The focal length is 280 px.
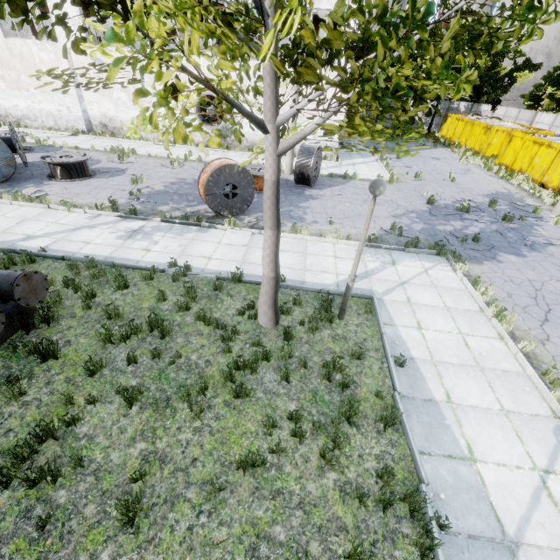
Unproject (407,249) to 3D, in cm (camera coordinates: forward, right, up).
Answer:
(1009, 459, 109)

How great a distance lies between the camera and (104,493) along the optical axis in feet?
12.8

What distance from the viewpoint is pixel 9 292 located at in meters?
5.38

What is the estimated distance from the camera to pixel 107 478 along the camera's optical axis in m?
4.03

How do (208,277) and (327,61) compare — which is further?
(208,277)

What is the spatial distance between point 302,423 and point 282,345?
60.0 inches

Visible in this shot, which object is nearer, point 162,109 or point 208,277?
point 208,277

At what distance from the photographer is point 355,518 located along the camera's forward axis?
3875 mm

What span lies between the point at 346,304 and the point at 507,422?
365 centimetres

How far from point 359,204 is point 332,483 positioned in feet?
39.9

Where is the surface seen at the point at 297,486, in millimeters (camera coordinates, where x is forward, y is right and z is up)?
(4129, 265, -3039)

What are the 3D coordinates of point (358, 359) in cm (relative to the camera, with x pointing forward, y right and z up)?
(605, 169, -171)

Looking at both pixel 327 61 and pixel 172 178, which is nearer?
pixel 327 61

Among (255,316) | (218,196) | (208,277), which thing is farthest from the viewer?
(218,196)

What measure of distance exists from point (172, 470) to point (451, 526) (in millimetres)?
4022

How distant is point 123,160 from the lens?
16.5 m

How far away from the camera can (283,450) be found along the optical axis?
437cm

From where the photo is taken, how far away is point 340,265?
9.11 m

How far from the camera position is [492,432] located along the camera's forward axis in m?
5.00

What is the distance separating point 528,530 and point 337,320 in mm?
4465

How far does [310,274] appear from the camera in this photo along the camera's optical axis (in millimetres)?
8578

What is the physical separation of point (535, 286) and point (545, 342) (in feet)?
9.59

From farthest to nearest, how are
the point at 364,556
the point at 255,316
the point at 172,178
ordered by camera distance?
1. the point at 172,178
2. the point at 255,316
3. the point at 364,556
